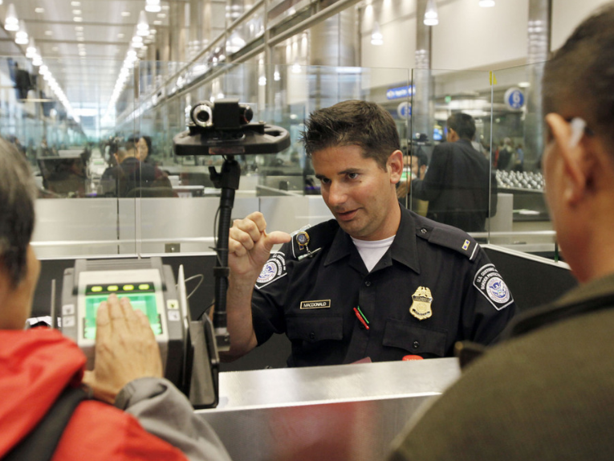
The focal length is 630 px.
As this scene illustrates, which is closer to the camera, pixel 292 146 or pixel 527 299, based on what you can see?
pixel 527 299

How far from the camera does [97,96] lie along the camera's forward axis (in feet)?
14.4

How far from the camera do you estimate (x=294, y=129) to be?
4814 millimetres

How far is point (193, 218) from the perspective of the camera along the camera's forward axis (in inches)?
177

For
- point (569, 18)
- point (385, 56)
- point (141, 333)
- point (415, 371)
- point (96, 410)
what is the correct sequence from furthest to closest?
1. point (385, 56)
2. point (569, 18)
3. point (415, 371)
4. point (141, 333)
5. point (96, 410)

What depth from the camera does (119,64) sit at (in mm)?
4187

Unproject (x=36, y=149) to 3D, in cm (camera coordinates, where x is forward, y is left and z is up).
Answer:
(431, 186, 55)

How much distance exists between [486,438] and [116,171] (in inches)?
167

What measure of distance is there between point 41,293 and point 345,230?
256cm

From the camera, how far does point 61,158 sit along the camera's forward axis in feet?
14.4

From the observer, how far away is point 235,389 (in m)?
1.04

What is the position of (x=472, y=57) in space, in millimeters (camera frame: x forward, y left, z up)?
(8868, -2337, 2444)

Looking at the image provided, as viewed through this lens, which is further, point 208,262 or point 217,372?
point 208,262

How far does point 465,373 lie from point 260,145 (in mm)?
647

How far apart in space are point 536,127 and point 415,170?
0.96 metres

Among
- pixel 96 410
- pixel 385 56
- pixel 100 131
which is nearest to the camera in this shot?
pixel 96 410

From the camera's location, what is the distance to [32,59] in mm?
4201

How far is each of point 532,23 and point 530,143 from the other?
112 inches

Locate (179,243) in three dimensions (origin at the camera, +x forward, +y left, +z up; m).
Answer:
(4.46, 0.91, -0.09)

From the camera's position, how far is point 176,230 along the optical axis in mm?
4456

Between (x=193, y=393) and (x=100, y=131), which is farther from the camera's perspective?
(x=100, y=131)

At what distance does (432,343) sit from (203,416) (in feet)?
2.85

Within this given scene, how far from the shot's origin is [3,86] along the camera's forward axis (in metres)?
4.13
